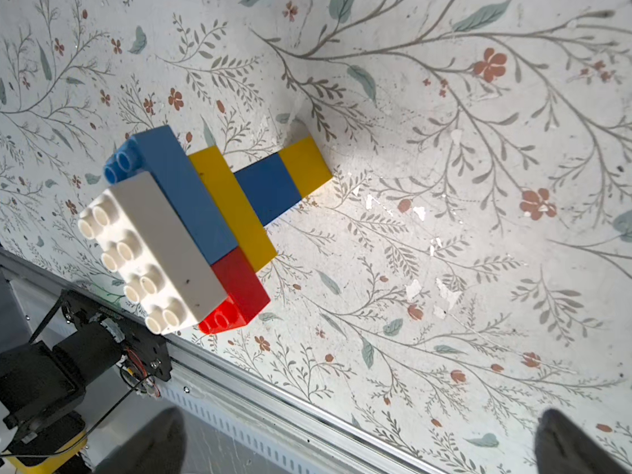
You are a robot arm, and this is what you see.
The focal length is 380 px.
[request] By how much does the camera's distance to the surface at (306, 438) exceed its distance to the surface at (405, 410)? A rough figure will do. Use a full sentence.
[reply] From the camera, the surface at (306, 438) is more distant than the surface at (405, 410) by 103 mm.
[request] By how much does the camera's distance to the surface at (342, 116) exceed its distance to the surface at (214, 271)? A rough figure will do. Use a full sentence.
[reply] From the camera, the surface at (342, 116) is more distant than the surface at (214, 271) by 59 mm.
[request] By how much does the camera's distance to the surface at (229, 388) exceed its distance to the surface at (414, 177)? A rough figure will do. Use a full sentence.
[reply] From the camera, the surface at (229, 388) is more distant than the surface at (414, 177) by 244 mm.
